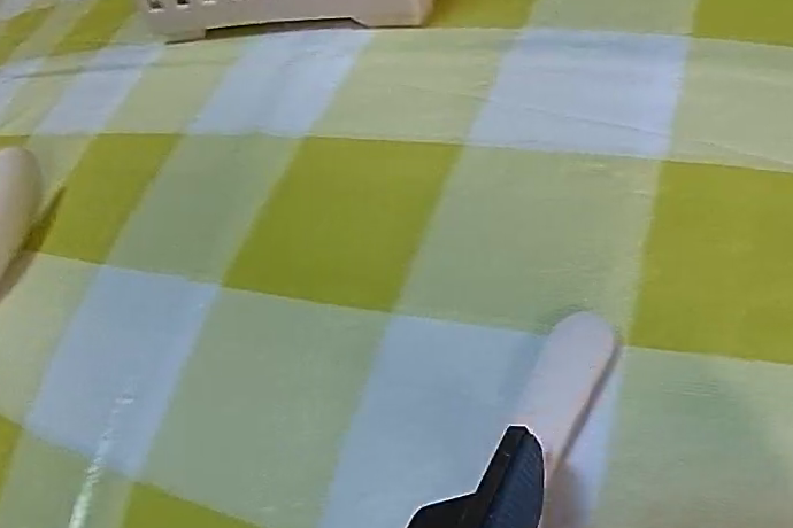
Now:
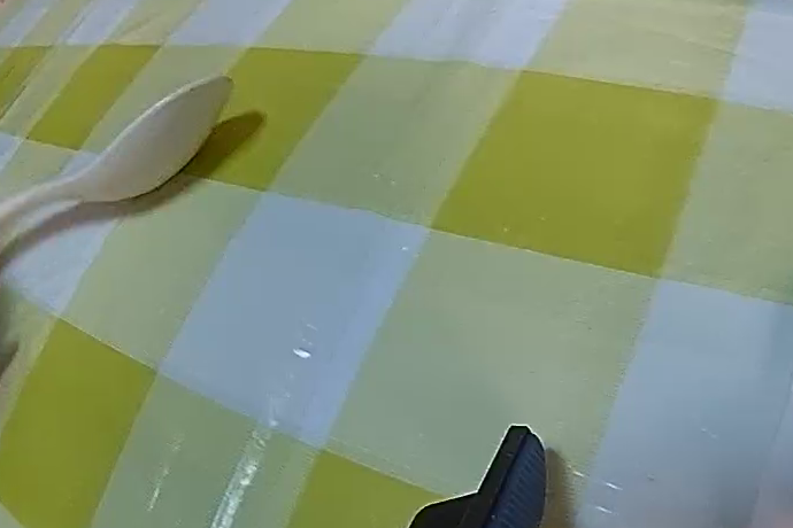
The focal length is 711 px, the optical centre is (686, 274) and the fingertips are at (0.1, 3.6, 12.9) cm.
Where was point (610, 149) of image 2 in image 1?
[366, 201]
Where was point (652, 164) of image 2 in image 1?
[398, 211]
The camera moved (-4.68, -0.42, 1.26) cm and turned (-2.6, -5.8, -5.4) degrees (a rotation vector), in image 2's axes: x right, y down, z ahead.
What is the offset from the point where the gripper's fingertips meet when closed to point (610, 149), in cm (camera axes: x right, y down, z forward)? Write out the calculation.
In image 1: (366, 201)
Lens distortion: too large to triangulate
Depth ~ 17.1 cm
Right of the camera = (x - centre x) * depth / focal length = (610 - 686) * 17.1 / 711 = -1.8 cm
Down from the camera = (y - centre y) * depth / focal length = (149 - 274) * 17.1 / 711 = -3.0 cm
Offset = (right, down, depth) - fingertips = (-1.8, -3.0, 17.1) - (0.1, 3.6, 12.9) = (-1.9, -6.6, 4.2) cm
Between the fingers? no
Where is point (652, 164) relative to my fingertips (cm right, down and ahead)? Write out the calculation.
In image 1: (398, 211)
Lens distortion: too large to triangulate
Depth ~ 16.8 cm
Right of the camera = (x - centre x) * depth / focal length = (652 - 686) * 16.8 / 711 = -0.8 cm
Down from the camera = (y - centre y) * depth / focal length = (164 - 274) * 16.8 / 711 = -2.6 cm
Offset = (right, down, depth) - fingertips = (-0.8, -2.6, 16.8) - (0.1, 3.6, 12.9) = (-0.9, -6.2, 3.9) cm
Between the fingers? no
